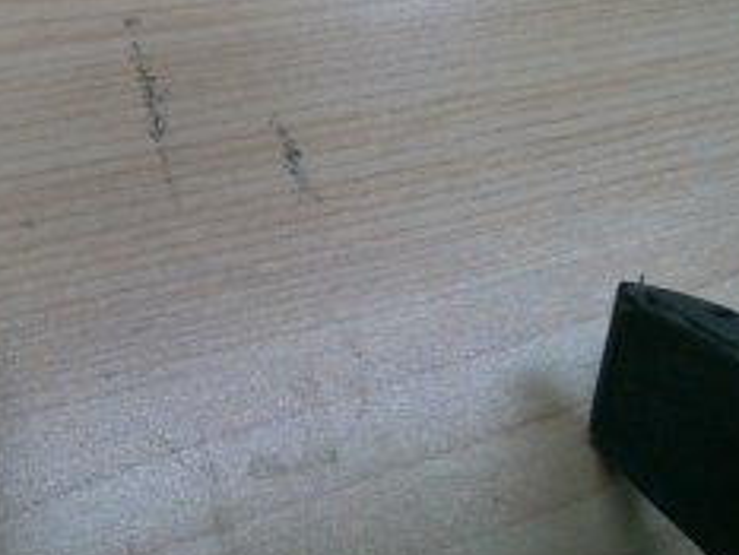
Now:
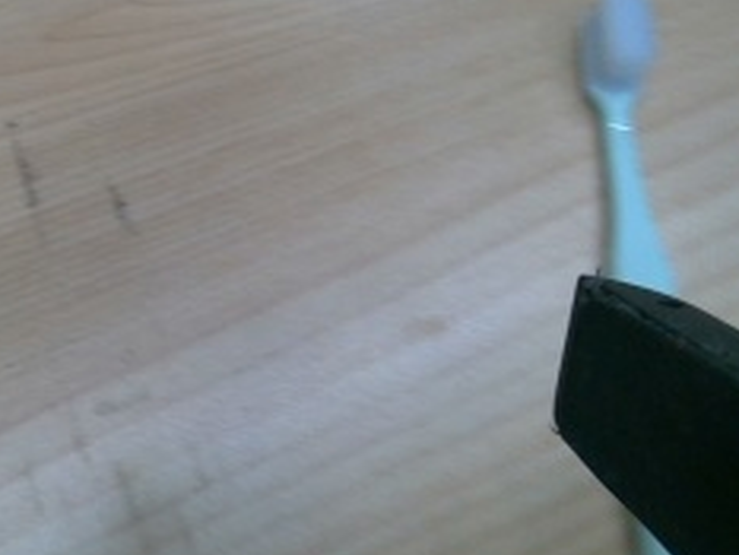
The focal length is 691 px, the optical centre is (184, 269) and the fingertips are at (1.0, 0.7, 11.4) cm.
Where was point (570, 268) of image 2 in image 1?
out of view
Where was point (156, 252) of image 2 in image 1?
[349, 231]
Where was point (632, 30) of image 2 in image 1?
out of view
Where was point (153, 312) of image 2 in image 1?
[345, 322]
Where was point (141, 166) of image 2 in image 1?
[323, 105]
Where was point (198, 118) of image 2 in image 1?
[408, 54]
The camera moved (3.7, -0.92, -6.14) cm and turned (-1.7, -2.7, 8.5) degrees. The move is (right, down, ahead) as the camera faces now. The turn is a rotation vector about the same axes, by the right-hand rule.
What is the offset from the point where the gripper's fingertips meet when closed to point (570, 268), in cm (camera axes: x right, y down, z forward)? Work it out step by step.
Match in image 1: out of view, so can't triangulate
Depth ≈ 15.7 cm
Right of the camera = (x − centre x) × depth ÷ focal length = (570 − 184) × 15.7 ÷ 691 = 8.8 cm
Down from the camera = (y − centre y) × depth ÷ focal length = (268 − 269) × 15.7 ÷ 691 = 0.0 cm
Offset = (right, down, depth) − fingertips = (8.8, 0.0, 15.7) − (1.0, 0.7, 11.4) = (7.8, -0.7, 4.3) cm
Would closing now pinch that exact spot? no
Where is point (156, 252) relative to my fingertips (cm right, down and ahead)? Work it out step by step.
Match in image 1: (349, 231)
Lens distortion: small
Without the rotation = (349, 231) rotated by (1.7, 2.7, -8.5) degrees = (375, 183)
Parallax in x = 375 − 156 = 219 px
Pixels from centre = 375 − 184 = 191 px
Depth = (focal length × move right − pixels from centre × move ahead) ÷ parallax = (691 × 3.7 − 191 × (-6.14)) ÷ 219 = (2556.7 − (-1172.74)) ÷ 219 = 3729.44 ÷ 219 = 17.0 cm
Right of the camera = (x − centre x) × depth ÷ focal length = (156 − 184) × 17.0 ÷ 691 = -0.7 cm
Down from the camera = (y − centre y) × depth ÷ focal length = (252 − 269) × 17.0 ÷ 691 = -0.4 cm
Offset = (right, down, depth) − fingertips = (-0.7, -0.4, 17.0) − (1.0, 0.7, 11.4) = (-1.7, -1.1, 5.6) cm
Would closing now pinch that exact spot? no
